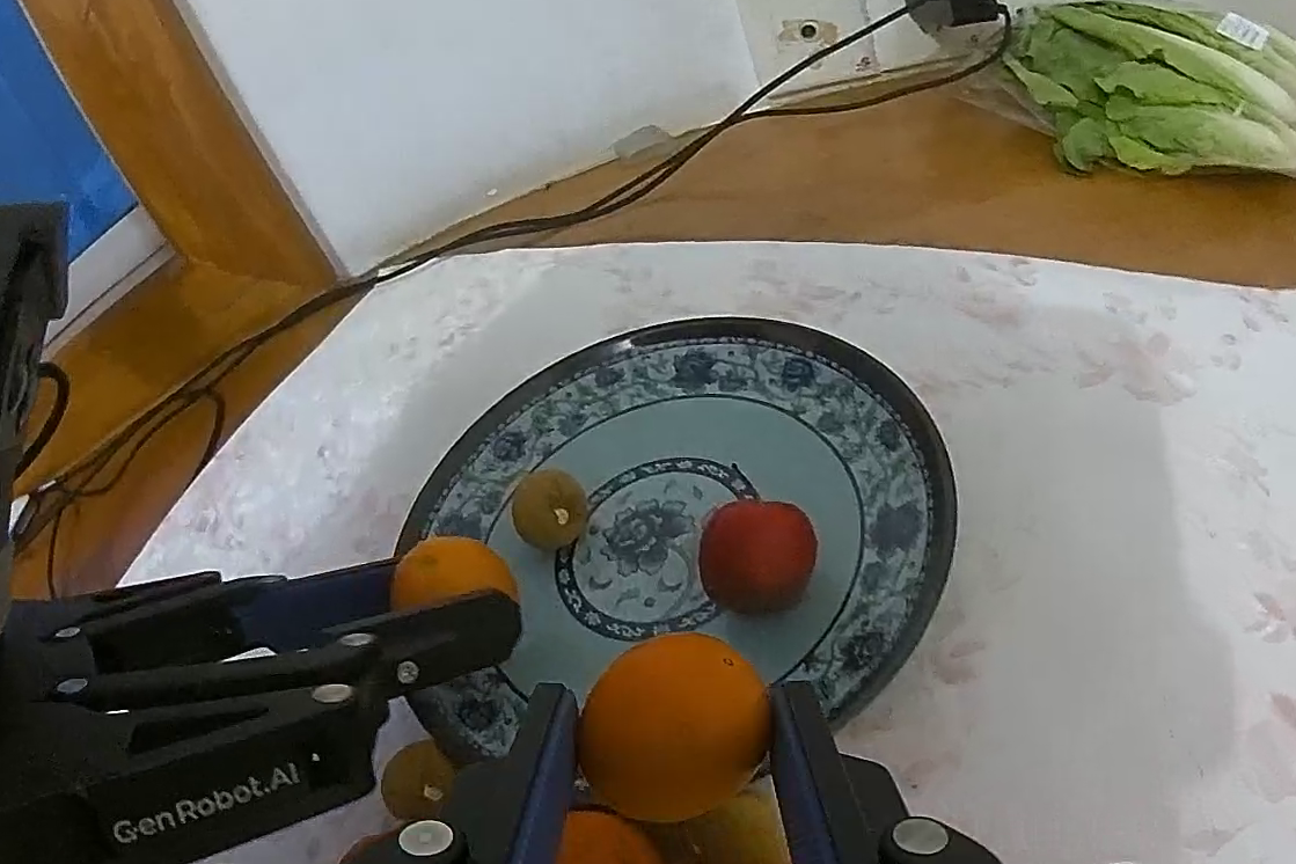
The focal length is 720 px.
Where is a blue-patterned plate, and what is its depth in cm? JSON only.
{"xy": [679, 418], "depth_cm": 24.9}
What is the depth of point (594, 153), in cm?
45.0
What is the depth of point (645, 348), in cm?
26.3
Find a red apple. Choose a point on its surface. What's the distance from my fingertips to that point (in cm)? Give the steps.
Where the fingertips would meet: at (675, 719), depth: about 12.9 cm
Red apple: at (756, 559), depth: about 17.4 cm
Forward = object depth - fingertip depth = 17.4 - 12.9 = 4.5 cm
Right of the fingertips: about 2.0 cm
Down from the fingertips: about -2.7 cm
Total distance = sqrt(forward^2 + right^2 + down^2) = sqrt(4.5^2 + 2.0^2 + (-2.7)^2) = 5.6 cm
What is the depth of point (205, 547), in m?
0.302
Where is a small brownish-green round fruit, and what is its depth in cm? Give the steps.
Position in the image: (550, 502)
Edges: (550, 468), (550, 550)
Size in pixels = 550 - 468 = 82 px
Actual size: about 2.5 cm
Distance = focal length * actual size / size in pixels = 720 * 2.5 / 82 = 22.0 cm
